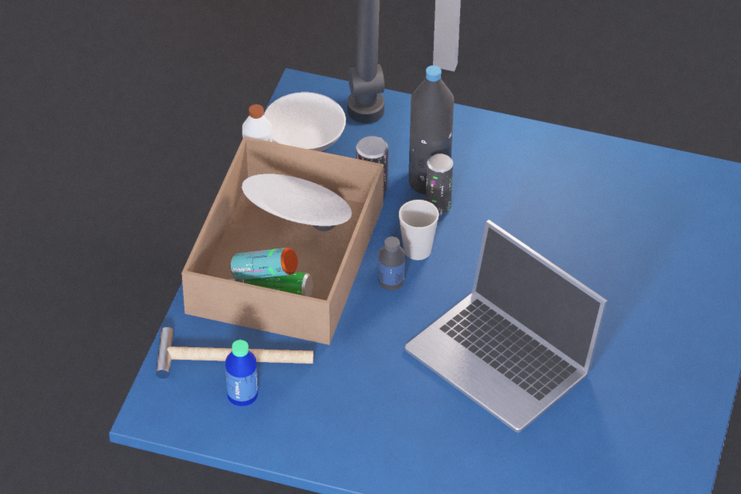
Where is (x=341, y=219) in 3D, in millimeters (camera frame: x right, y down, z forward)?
(-58, -55, 4588)

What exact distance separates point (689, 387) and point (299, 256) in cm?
83.6

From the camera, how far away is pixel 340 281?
447.0 centimetres

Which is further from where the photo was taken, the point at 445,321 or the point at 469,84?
the point at 469,84

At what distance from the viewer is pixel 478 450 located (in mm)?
4312

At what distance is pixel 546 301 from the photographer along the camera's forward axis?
14.527ft

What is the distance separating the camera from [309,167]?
4.723 metres

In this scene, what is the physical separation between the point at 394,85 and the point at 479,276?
1.506 meters

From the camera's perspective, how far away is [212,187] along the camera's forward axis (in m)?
5.690

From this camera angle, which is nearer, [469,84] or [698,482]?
[698,482]

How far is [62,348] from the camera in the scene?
5322 mm

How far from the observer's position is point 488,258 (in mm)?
4494

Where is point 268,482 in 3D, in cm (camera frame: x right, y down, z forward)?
(-22.5, 52.1, 505.9)

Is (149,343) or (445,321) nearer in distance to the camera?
(445,321)

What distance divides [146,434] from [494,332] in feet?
2.350

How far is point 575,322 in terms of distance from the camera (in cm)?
439.3

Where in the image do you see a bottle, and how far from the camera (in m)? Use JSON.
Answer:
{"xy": [241, 375], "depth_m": 4.315}

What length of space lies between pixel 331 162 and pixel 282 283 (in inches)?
12.89
